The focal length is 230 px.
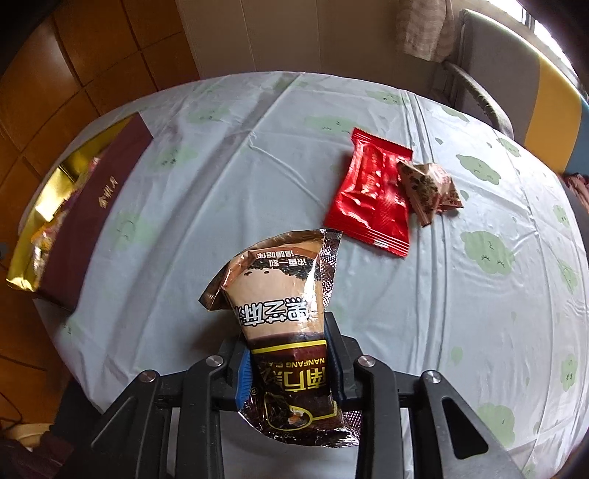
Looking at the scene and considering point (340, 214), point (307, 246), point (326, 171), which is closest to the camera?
point (307, 246)

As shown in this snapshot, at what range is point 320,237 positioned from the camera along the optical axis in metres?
0.115

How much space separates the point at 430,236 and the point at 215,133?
25.2 centimetres

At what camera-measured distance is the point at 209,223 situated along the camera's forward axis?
0.557 ft

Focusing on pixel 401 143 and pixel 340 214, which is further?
pixel 401 143

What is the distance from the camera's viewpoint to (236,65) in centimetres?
98.1

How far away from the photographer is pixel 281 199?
0.174 m

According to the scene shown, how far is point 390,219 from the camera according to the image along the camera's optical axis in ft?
0.486

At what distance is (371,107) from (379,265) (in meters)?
0.229

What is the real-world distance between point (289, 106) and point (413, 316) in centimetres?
27.3

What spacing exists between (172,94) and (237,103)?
0.839 ft

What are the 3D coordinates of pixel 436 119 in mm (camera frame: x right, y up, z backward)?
(209, 196, -227)

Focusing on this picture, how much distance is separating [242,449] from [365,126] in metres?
0.311

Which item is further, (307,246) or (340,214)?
(340,214)

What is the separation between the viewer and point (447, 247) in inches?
5.73

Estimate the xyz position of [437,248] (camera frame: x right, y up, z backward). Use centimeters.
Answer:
(11.2, 0.7, -14.6)

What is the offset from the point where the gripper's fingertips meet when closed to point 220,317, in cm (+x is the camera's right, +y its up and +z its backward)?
(-4.5, -0.2, -0.6)

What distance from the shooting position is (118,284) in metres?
0.156

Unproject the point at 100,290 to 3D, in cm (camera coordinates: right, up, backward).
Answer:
(-17.6, -3.1, -15.5)

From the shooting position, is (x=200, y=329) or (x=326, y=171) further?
(x=326, y=171)

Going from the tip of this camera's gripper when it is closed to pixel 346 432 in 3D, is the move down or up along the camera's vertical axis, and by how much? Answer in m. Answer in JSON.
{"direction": "down", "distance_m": 0.040}

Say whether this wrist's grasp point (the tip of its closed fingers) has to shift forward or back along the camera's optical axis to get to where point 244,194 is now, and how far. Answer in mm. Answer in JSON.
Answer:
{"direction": "forward", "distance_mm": 51}

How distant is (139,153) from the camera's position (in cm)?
23.7

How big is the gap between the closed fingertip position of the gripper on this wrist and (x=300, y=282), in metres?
0.039

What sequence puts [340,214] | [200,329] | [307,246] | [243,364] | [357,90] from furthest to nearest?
[357,90] > [340,214] > [200,329] > [307,246] > [243,364]

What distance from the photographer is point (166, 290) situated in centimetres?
14.7

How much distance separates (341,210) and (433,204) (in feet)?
0.236
